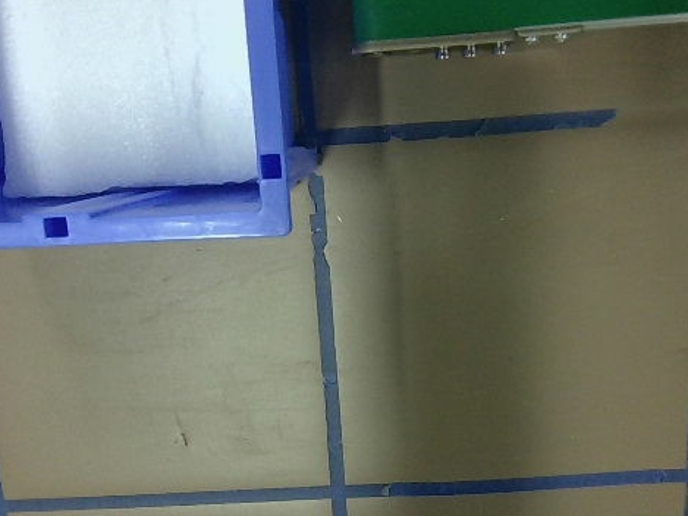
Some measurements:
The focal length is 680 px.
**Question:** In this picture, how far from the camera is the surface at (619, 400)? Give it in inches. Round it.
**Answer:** approximately 17 in

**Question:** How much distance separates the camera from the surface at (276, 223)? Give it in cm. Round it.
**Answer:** approximately 29 cm

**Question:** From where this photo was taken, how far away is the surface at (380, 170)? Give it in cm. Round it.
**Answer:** approximately 43 cm

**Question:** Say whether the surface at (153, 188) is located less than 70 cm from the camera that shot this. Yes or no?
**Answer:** yes

